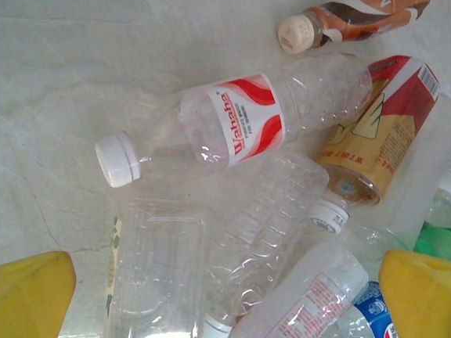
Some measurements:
[request] Lateral offset, tool tip to the red-and-white-labelled bottle located at column 236, row 123? [centimetres] Return JSON. Count right as positive.
[reply] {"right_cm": 0.8}
[request] The red-and-white-labelled bottle located at column 236, row 123: how far above or below the gripper axis, as the wrist camera sees it? [centimetres] Return JSON. Count up as positive.
[reply] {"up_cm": 0.2}
[request] How far forward along the tool axis does the red-and-white-labelled bottle located at column 236, row 123 sit relative to the gripper's fingertips? [centimetres] Return JSON.
[reply] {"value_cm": 11.7}
